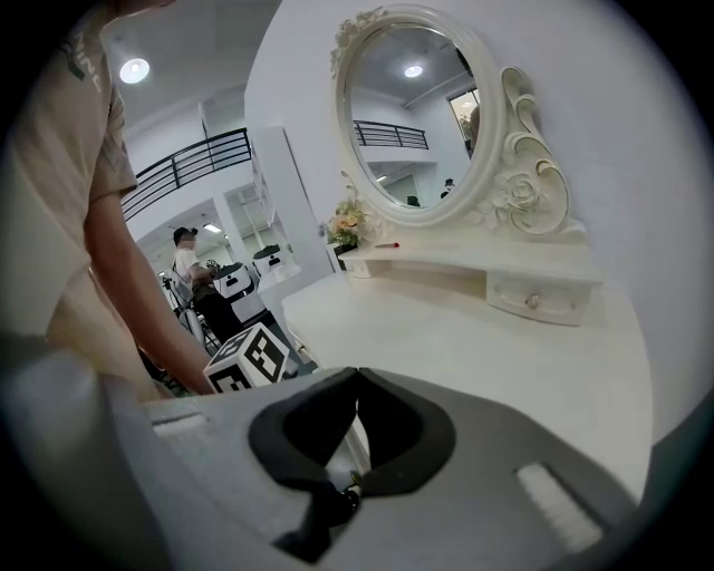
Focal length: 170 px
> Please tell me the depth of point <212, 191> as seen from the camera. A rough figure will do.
Around 8 ft
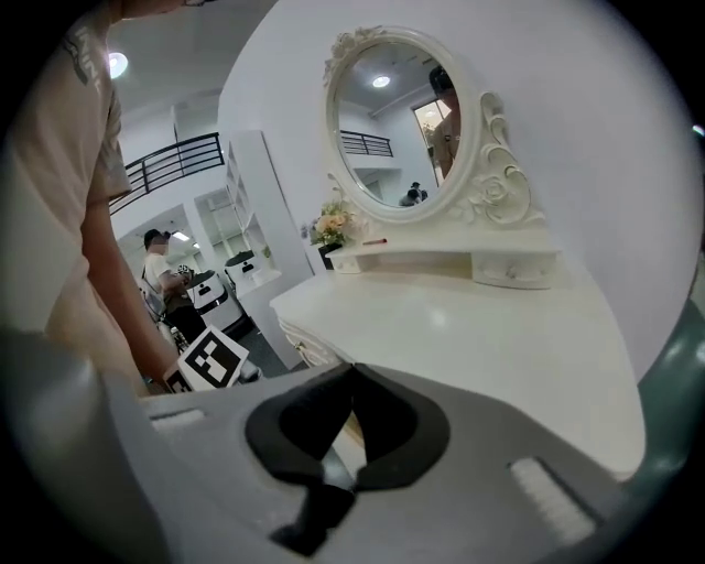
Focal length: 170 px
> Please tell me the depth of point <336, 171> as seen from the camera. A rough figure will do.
Around 2 ft
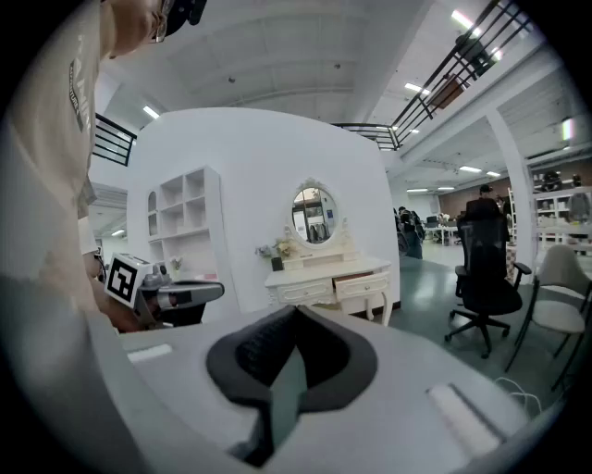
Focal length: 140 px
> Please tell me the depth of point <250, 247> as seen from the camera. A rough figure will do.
Around 5 ft
